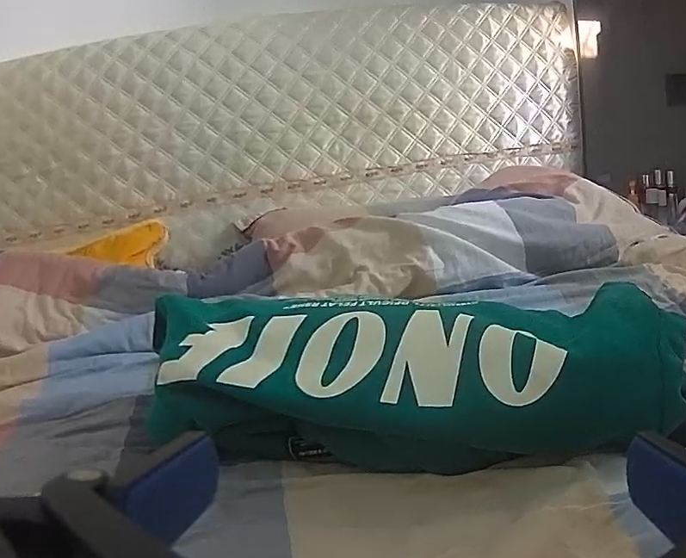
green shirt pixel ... x=422, y=376
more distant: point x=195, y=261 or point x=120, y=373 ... Point x=195, y=261.
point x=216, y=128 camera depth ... 49.2 in.
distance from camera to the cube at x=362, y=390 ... Cube not found.
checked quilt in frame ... Yes.
